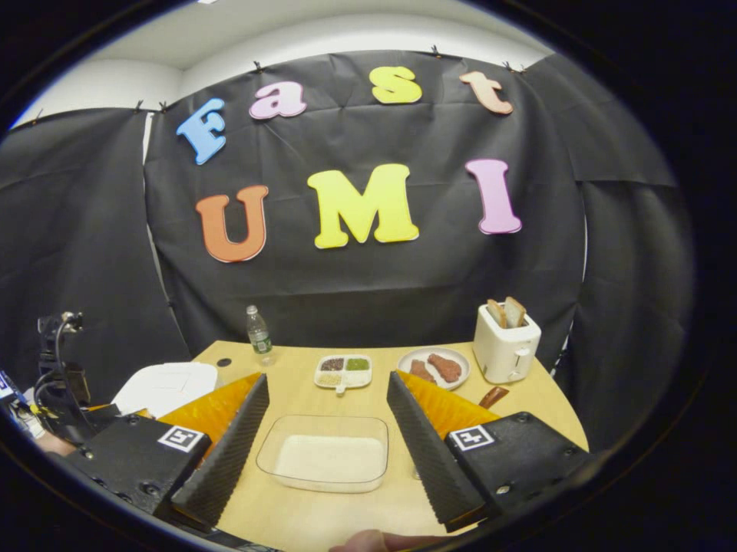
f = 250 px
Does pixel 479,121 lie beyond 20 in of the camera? Yes
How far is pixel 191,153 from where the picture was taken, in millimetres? 695 mm
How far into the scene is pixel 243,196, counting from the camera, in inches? 30.5 in
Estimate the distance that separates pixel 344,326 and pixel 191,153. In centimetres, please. 102.6 cm
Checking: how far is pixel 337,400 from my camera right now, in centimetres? 53.3 cm
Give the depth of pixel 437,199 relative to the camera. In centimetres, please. 77.4 cm
